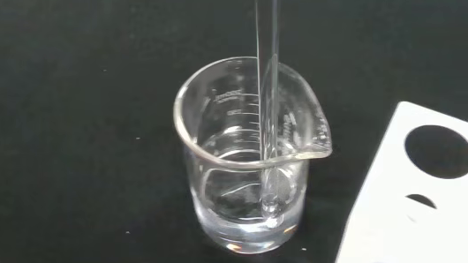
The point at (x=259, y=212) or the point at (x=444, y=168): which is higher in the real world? the point at (x=444, y=168)
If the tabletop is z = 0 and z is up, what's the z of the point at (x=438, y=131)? roughly 83 mm
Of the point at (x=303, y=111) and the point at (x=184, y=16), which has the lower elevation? the point at (x=184, y=16)
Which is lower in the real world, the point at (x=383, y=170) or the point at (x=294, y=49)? the point at (x=294, y=49)
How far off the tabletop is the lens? roughly 296 mm
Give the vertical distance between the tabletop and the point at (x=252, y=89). roughly 74 mm
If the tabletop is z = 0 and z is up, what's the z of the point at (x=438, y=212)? roughly 77 mm
